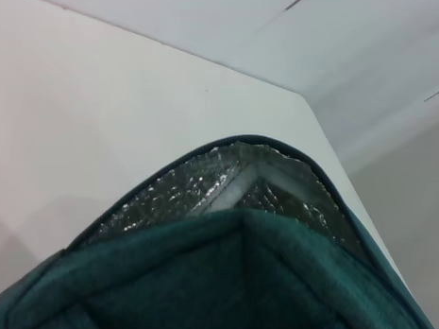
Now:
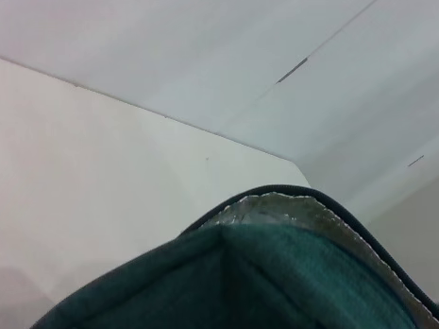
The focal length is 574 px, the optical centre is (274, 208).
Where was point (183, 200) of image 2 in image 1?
[177, 135]
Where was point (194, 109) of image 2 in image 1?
[193, 36]
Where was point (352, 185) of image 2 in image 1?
[362, 120]
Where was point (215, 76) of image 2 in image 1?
[216, 1]
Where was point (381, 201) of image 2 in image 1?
[393, 136]
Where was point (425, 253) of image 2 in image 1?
[433, 191]
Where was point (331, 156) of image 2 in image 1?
[341, 89]
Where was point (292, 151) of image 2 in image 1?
[299, 83]
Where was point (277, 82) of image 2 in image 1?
[283, 10]
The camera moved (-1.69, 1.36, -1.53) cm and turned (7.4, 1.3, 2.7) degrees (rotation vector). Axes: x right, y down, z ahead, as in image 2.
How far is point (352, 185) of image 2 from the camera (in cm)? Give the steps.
Same point in image 1: (362, 120)
Lens distortion: small
Corrected for the turn = (362, 120) rotated by (-7.4, -1.3, -2.7) degrees = (345, 191)
Parallax in x = 345 − 352 = -7 px, too small to triangulate
Depth by eye ≈ 126.0 cm
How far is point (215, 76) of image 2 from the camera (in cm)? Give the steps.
Same point in image 1: (216, 1)
Lens distortion: small
Corrected for the turn = (216, 1) rotated by (-7.4, -1.3, -2.7) degrees = (197, 84)
Parallax in x = 197 − 215 = -18 px
Pixels from centre = 197 − 274 = -77 px
Depth = (focal length × move right − pixels from centre × move ahead) / parallax = (574 × (-1.69) − (-77) × (-1.53)) / (-18) = (-970.06 − 117.81) / (-18) = -1087.87 / (-18) = 60.4 cm
